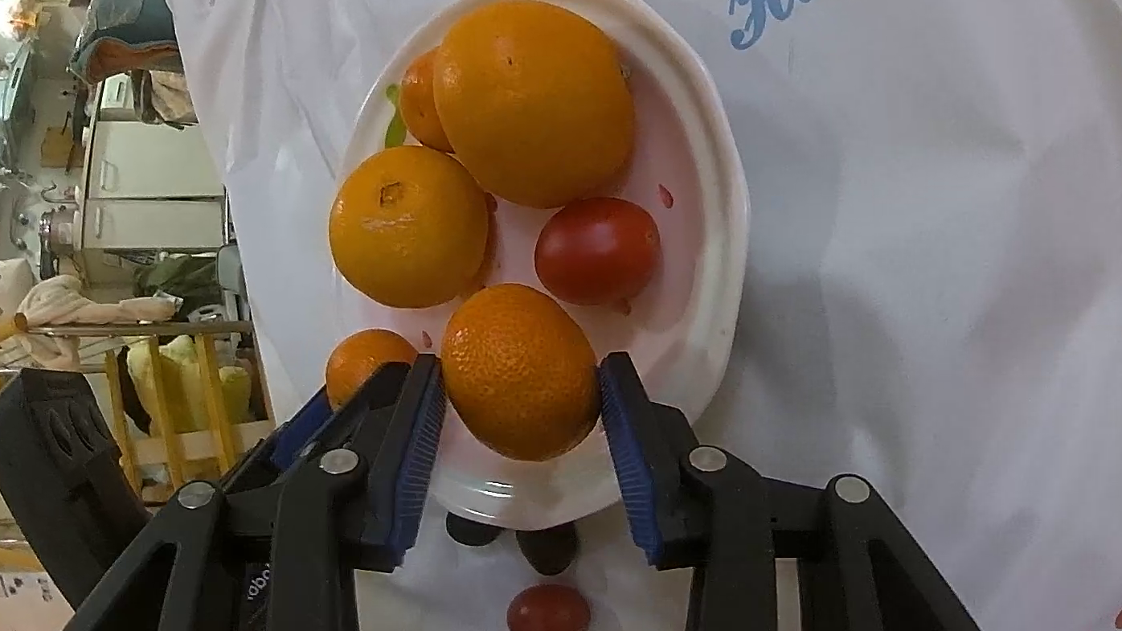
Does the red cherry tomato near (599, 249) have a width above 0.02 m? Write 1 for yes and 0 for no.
1
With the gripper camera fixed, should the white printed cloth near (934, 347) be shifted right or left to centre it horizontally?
left
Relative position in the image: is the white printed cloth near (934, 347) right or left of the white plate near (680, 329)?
right
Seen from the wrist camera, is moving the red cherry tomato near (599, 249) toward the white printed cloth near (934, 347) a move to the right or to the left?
right
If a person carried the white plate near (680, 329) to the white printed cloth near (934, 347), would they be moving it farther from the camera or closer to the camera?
closer
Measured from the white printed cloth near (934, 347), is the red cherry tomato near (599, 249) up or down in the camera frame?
up
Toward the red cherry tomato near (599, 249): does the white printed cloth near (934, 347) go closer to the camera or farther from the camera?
farther
